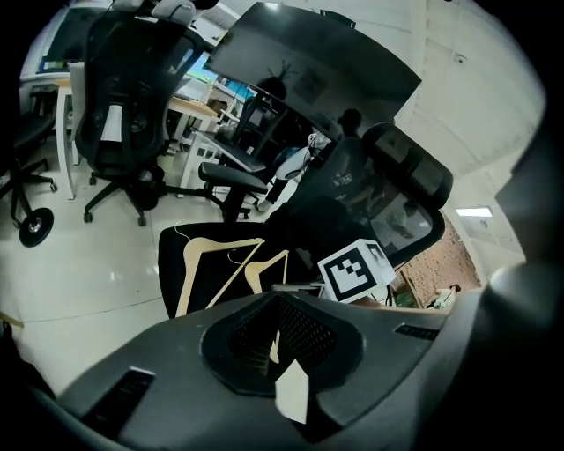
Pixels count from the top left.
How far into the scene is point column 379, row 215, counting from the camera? 411 mm
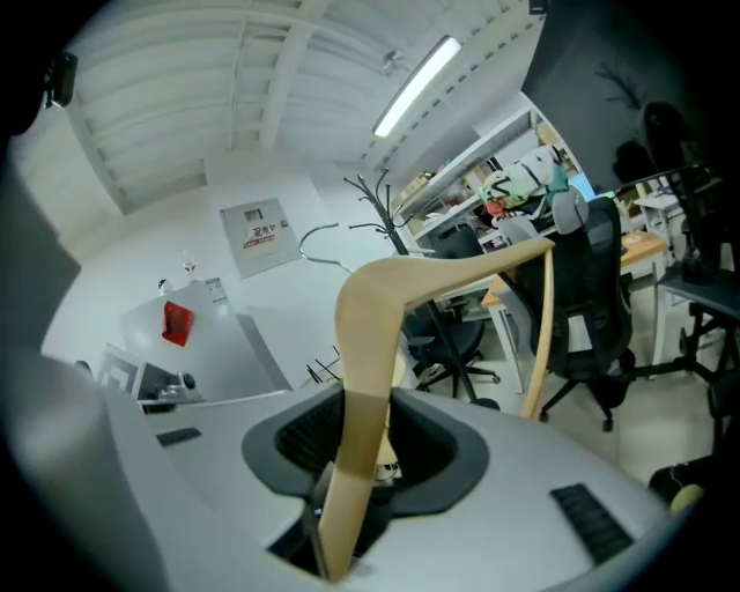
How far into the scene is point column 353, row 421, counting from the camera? 91 mm
